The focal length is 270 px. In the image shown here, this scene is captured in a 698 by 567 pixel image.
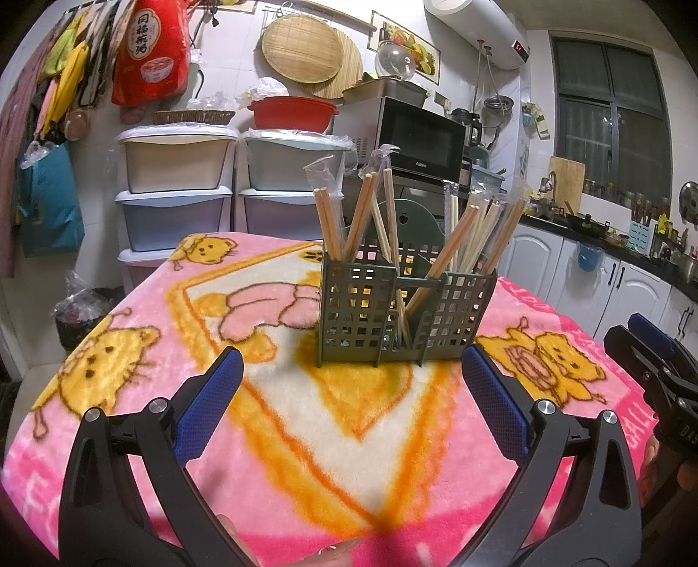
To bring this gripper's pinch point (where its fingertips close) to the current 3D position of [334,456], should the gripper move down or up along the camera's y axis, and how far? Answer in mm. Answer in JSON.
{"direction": "down", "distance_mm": 93}

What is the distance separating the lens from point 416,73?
1.215m

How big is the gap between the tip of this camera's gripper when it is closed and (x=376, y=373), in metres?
0.145

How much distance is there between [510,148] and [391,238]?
81.90 inches

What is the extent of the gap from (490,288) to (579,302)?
1557 millimetres

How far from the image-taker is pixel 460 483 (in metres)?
0.140

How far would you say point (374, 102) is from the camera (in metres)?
0.824

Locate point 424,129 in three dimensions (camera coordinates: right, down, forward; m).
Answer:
(0.284, -0.558, 0.872)

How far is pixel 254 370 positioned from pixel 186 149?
62.6 centimetres

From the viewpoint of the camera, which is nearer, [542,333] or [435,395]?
[435,395]

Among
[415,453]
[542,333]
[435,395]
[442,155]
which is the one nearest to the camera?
[415,453]

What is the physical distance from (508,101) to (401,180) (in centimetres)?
153.2

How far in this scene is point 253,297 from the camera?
0.375 metres

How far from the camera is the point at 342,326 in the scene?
251 mm

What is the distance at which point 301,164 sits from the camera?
729 mm

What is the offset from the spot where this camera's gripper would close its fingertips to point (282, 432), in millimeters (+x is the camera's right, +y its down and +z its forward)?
(-50, 82, 46)

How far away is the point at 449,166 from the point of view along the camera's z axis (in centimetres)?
96.6

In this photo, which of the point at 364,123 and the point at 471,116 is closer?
the point at 364,123

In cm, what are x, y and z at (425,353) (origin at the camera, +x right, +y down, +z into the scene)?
(8.5, 8.3, 27.9)

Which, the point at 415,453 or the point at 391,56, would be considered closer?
the point at 415,453

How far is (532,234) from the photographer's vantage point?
1.395 m

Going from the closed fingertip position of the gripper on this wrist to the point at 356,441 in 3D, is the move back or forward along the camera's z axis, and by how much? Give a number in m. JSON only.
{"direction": "forward", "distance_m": 0.048}

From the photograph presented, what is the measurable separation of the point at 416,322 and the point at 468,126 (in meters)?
1.307

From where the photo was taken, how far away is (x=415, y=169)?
918 millimetres

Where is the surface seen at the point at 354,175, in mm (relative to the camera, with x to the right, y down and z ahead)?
(19, -351, 878)

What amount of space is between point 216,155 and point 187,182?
0.362 ft

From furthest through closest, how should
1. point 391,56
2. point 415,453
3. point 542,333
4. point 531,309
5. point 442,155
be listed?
point 391,56, point 442,155, point 531,309, point 542,333, point 415,453
